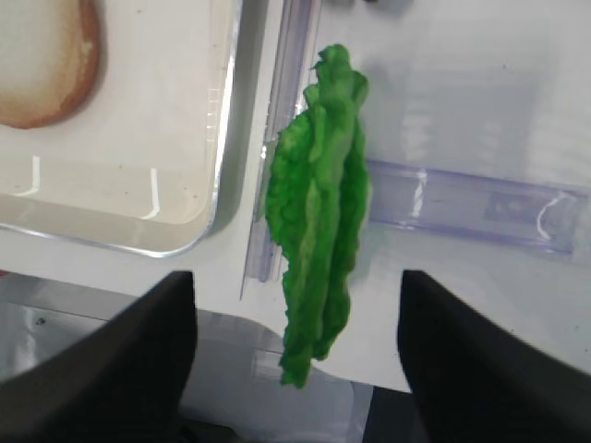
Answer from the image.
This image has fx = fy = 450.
(1) For this image, determine the depth of the spot at x=56, y=209. Use m. Number only.
Solution: 0.253
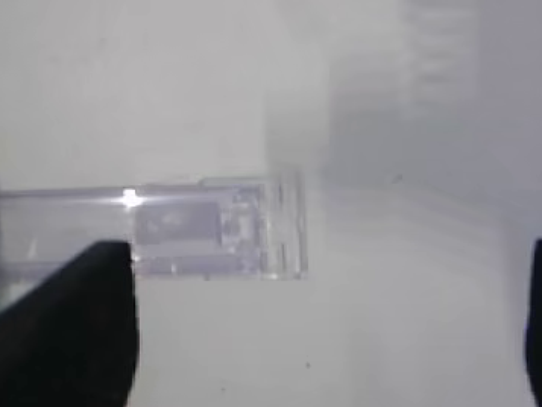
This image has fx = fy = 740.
(2) For this image, determine the depth of the spot at x=506, y=327. Use m. Number only.
Solution: 0.284
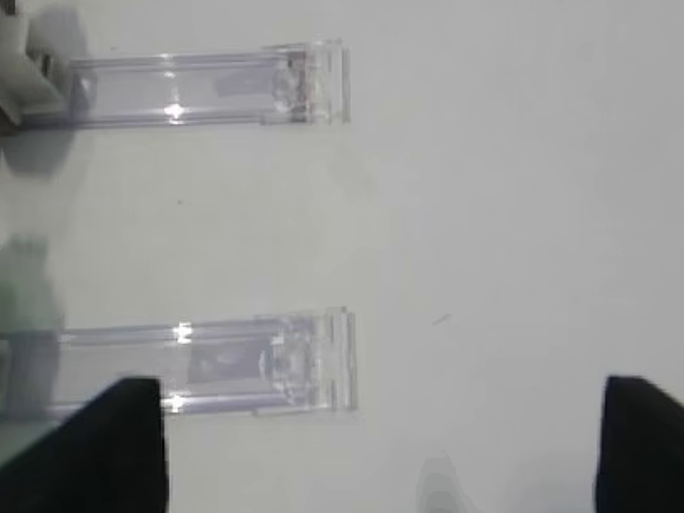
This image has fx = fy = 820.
(3) For this image, determine the depth of the spot at x=394, y=282. Use m. Number only.
Solution: 0.321
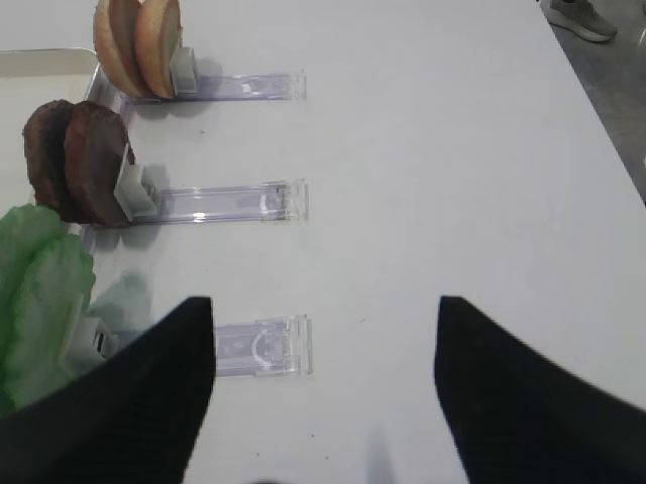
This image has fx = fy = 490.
(4) For this image, determine the depth of the spot at x=180, y=341. Use m. Number only.
Solution: 0.096
